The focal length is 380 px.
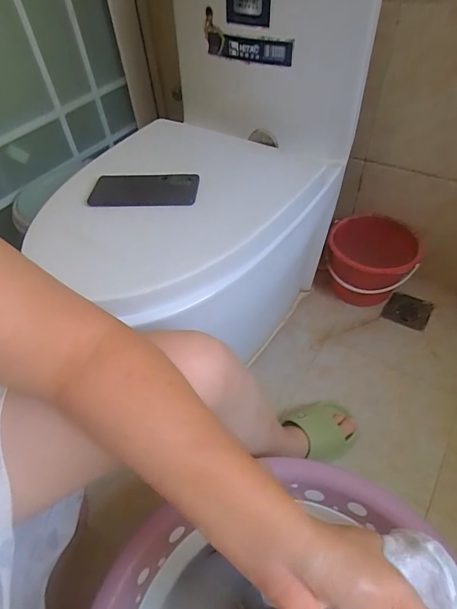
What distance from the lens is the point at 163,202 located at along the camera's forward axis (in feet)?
1.854

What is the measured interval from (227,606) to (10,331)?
53.8cm

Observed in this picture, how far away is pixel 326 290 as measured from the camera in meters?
1.040

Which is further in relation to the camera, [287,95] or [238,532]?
[287,95]

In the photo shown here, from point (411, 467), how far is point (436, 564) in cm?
53.9

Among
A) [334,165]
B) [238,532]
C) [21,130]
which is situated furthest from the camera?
[21,130]

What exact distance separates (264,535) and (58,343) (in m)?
0.181

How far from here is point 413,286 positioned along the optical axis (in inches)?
40.52

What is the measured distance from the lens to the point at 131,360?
0.285m

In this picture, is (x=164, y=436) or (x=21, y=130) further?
(x=21, y=130)

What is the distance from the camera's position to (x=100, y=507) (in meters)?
0.730

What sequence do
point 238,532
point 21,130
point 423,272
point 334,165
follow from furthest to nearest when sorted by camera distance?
point 423,272, point 21,130, point 334,165, point 238,532

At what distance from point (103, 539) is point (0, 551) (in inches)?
14.49

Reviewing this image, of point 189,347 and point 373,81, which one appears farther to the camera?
point 373,81

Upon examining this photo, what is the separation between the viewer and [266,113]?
894 mm

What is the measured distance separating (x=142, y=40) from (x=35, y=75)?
35.4cm

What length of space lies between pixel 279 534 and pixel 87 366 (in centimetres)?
16.6

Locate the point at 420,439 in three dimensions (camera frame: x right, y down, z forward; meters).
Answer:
(0.382, 0.269, 0.752)

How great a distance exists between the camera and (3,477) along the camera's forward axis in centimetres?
34.6

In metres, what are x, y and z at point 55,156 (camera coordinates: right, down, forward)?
(-0.438, -0.375, 0.952)

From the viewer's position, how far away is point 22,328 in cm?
23.5

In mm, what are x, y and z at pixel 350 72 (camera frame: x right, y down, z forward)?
(251, -477, 775)

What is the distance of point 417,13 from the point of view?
24.77 inches
